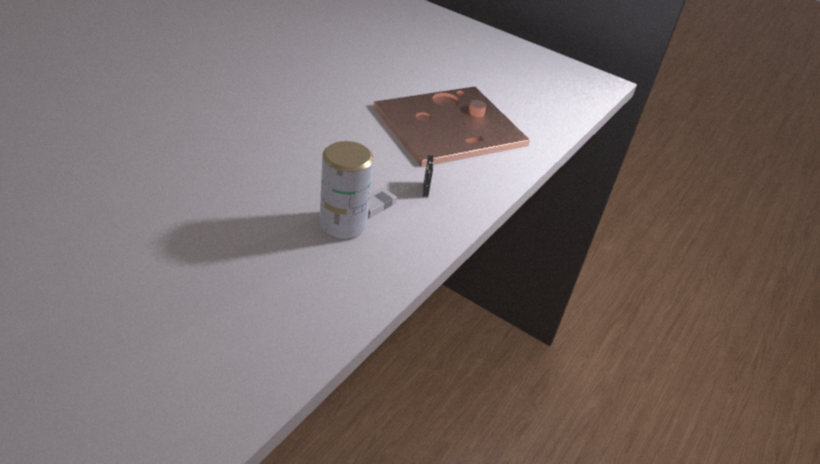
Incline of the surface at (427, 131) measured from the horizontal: 0°
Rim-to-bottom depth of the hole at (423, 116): 4 mm
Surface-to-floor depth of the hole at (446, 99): 7 mm
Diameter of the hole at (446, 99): 49 mm
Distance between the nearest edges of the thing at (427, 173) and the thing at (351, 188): 106 mm
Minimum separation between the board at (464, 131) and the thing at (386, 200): 99 mm
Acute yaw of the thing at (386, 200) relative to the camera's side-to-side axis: 47°
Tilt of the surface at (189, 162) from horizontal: 0°
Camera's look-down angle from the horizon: 41°
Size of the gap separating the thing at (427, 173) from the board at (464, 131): 38 mm
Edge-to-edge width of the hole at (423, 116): 28 mm
